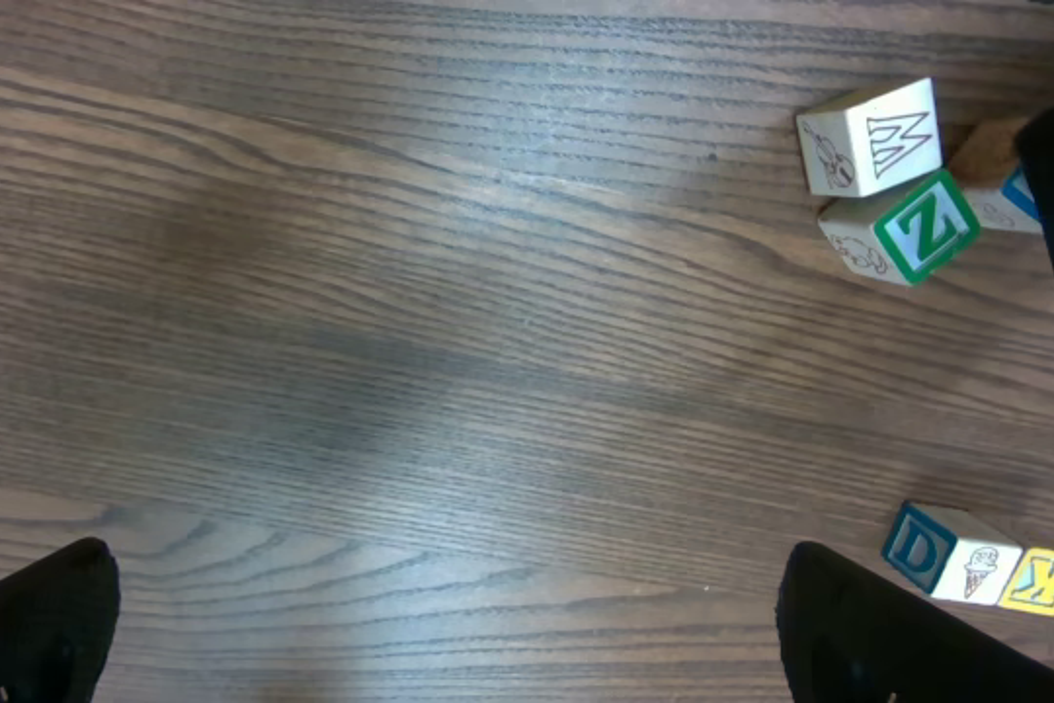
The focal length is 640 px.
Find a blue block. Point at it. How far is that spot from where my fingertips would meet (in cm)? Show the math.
Where the fingertips would meet: at (432, 577), depth ≈ 9.5 cm
Blue block: at (920, 543), depth ≈ 27.2 cm
Forward = object depth − fingertip depth = 27.2 − 9.5 = 17.7 cm
Right of the fingertips ≈ 21.0 cm
Down from the fingertips ≈ 4.9 cm
Total distance = √(forward² + right² + down²) = √(17.7² + 21.0² + 4.9²) = 27.9 cm
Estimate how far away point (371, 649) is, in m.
0.289
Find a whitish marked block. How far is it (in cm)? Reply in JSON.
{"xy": [869, 135], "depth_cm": 20.6}
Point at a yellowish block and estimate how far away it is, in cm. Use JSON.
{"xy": [1033, 588], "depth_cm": 26.4}
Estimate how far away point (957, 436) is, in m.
0.276
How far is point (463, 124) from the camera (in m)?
0.226
